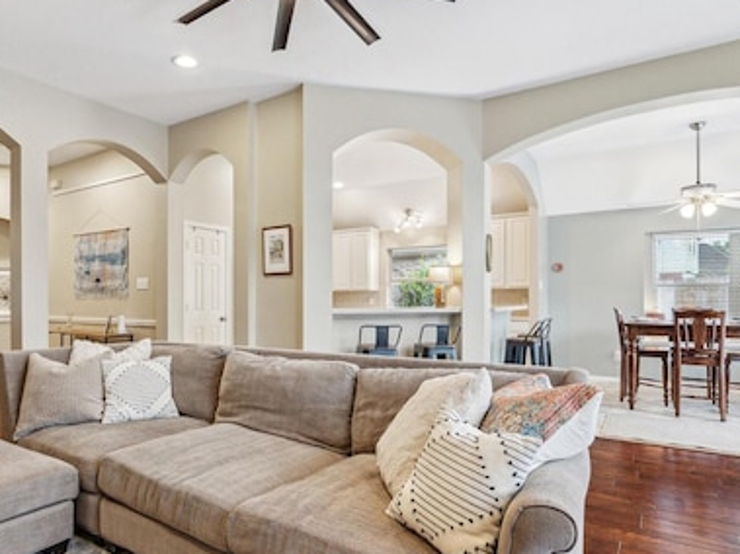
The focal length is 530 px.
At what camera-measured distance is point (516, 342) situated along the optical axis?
667 centimetres

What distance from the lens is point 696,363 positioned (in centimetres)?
513

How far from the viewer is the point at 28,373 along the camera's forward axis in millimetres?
2773

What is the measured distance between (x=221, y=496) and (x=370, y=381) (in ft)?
2.82

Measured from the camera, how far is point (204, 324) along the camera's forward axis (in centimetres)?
632

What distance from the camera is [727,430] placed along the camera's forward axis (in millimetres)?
4542

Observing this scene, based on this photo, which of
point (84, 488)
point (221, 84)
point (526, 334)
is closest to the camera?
point (84, 488)

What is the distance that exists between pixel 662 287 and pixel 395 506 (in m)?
6.84

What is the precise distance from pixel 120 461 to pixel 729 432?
464 cm

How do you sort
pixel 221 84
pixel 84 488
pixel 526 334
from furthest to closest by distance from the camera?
pixel 526 334, pixel 221 84, pixel 84 488

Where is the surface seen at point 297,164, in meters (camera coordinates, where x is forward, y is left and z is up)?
(4.62, 0.65, 0.97)

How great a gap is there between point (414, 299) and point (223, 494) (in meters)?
6.85

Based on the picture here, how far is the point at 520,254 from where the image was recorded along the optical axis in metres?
7.88

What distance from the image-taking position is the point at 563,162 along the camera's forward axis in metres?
7.28

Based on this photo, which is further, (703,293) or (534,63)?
(703,293)

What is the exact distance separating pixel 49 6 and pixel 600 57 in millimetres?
3893

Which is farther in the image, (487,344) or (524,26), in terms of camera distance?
(487,344)

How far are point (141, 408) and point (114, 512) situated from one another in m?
0.73

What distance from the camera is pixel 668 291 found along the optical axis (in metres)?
7.31

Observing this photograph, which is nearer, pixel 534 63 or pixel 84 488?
pixel 84 488

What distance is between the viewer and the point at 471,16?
357 centimetres

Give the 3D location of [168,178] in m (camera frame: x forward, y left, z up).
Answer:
(5.51, 2.16, 1.04)

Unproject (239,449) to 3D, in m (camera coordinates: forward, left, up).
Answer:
(2.31, 0.60, -0.79)
